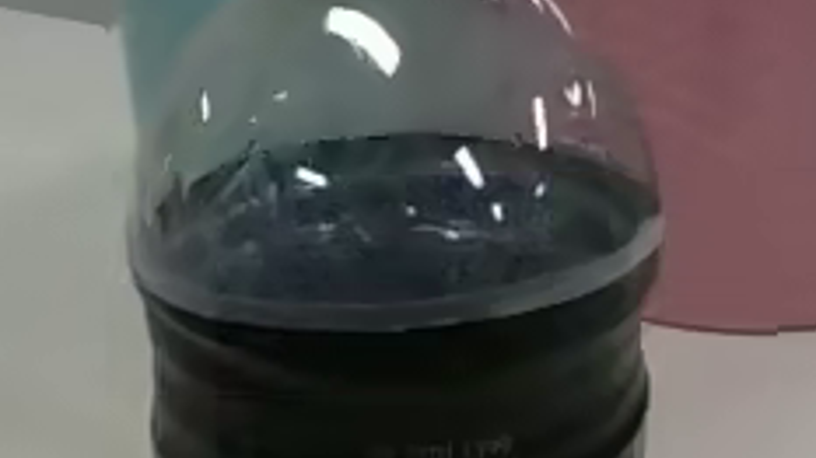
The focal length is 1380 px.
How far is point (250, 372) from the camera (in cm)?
16.3
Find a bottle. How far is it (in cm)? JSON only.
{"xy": [390, 396], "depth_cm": 15.8}
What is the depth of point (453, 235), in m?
0.154
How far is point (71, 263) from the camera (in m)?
0.487
